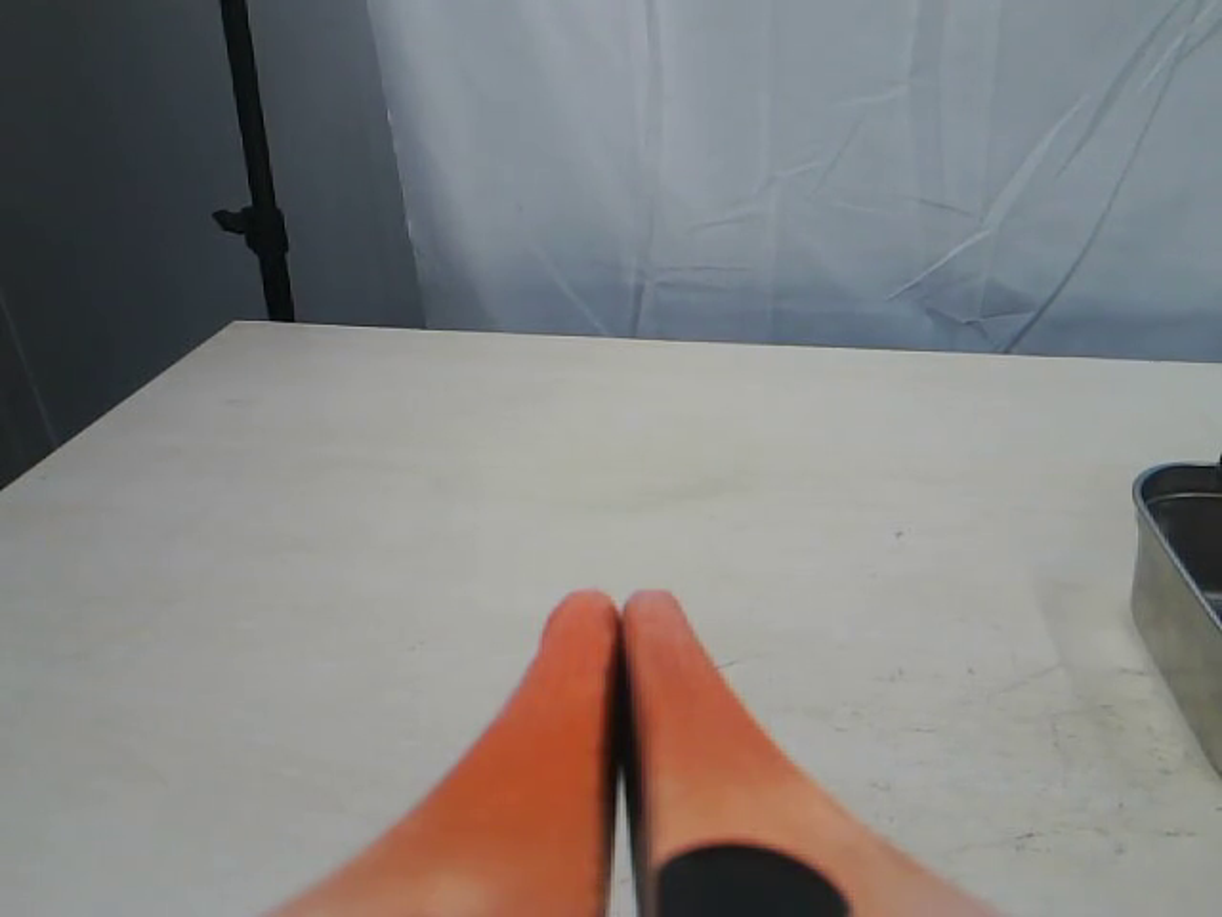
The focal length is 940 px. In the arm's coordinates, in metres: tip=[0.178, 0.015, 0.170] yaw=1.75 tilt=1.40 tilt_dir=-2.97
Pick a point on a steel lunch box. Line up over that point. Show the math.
Steel lunch box: at (1175, 574)
Where the gripper would land: below the picture
Gap right in the picture ≈ 0.212 m
Gap up in the picture ≈ 0.187 m
Picture right, in the arm's axes = (cos(yaw), sin(yaw)) = (cos(1.75), sin(1.75)) = (-0.178, 0.984)
Picture up, in the arm's axes = (-sin(yaw), cos(yaw)) = (-0.984, -0.178)
Move = gap right · picture right + gap up · picture up = 0.212 · (-0.178, 0.984) + 0.187 · (-0.984, -0.178) = (-0.222, 0.175) m
Target = tip + move = (0.178, 0.015) + (-0.222, 0.175) = (-0.044, 0.190) m
Length of the move = √((-0.222)² + 0.175²) = 0.283 m
Lined up before moving (within 0.02 m)? 0.283 ≥ 0.02, so no
